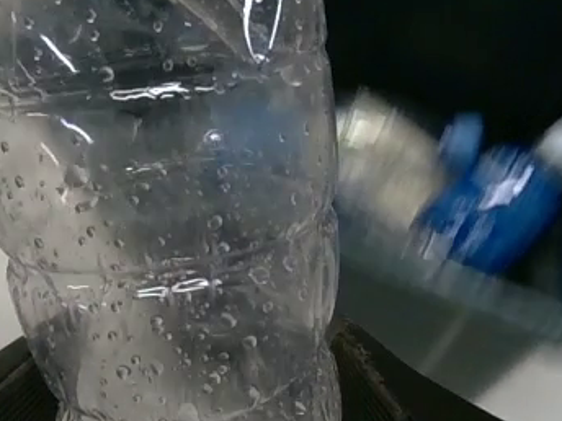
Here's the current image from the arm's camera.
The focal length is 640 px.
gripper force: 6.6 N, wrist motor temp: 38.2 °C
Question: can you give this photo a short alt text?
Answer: close-up of droplet-covered item, blurry blue object behind

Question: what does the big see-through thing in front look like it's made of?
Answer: it looks like it's made of thin clear plastic.

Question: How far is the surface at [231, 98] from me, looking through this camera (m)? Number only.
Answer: 0.108

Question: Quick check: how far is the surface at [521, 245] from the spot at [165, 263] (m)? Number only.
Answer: 0.350

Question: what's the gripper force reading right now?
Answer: 6.6 N

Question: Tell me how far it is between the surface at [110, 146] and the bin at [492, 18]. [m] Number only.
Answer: 0.380

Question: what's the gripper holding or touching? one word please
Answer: bottle

